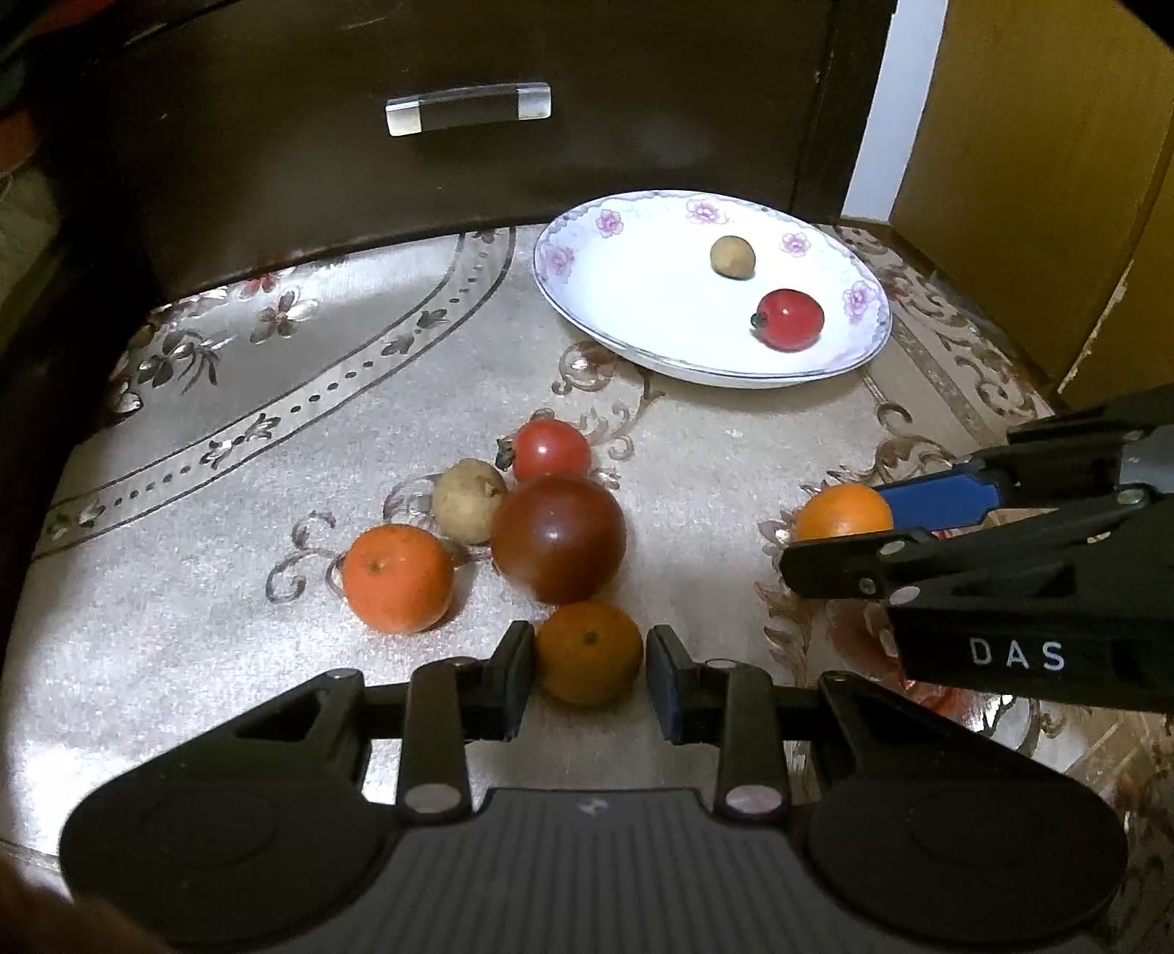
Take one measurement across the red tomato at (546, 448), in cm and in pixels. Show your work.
Physical span ≈ 2.7 cm
Edges: (513, 452), (589, 444)
Span in the image = √((589 − 513)² + (452 − 444)²) = 76 px
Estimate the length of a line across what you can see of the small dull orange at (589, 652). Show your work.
Physical span ≈ 2.9 cm
Edges: (584, 601), (596, 709)
Span in the image = √((596 − 584)² + (709 − 601)²) = 109 px
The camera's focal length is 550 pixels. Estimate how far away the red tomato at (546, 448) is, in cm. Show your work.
Depth = focal length × physical span / span in the image = 550 × 2.7 / 76 = 19.5 cm
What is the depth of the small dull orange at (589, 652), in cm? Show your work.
Depth = focal length × physical span / span in the image = 550 × 2.9 / 109 = 14.6 cm
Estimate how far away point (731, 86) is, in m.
0.25
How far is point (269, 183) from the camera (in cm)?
23.8
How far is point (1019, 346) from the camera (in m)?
0.57
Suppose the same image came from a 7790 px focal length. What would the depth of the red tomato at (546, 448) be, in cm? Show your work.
Depth = focal length × physical span / span in the image = 7790 × 2.7 / 76 = 276.8 cm
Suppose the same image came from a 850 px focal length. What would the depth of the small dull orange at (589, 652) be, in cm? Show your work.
Depth = focal length × physical span / span in the image = 850 × 2.9 / 109 = 22.6 cm
